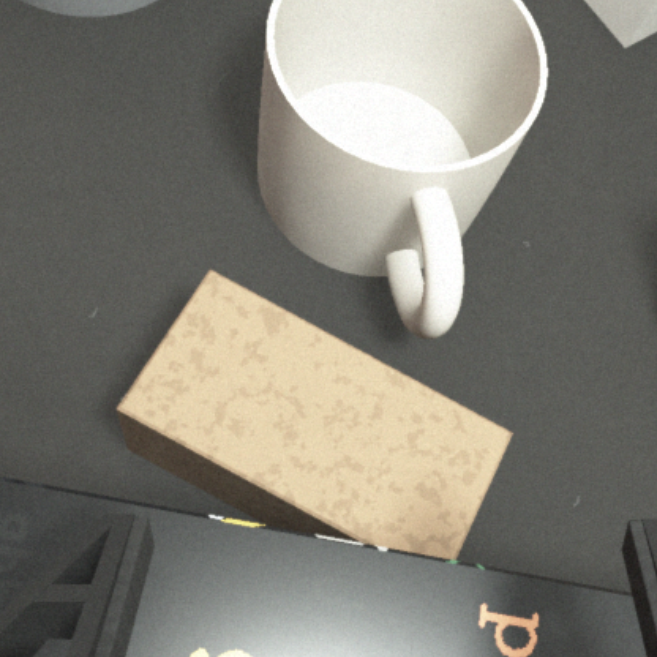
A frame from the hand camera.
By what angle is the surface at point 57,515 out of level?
0 deg
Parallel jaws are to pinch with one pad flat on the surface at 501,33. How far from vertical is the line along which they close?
90 deg
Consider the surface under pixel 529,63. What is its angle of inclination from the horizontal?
90 deg
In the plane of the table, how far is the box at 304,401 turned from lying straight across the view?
28 deg
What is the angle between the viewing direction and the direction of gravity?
22 deg
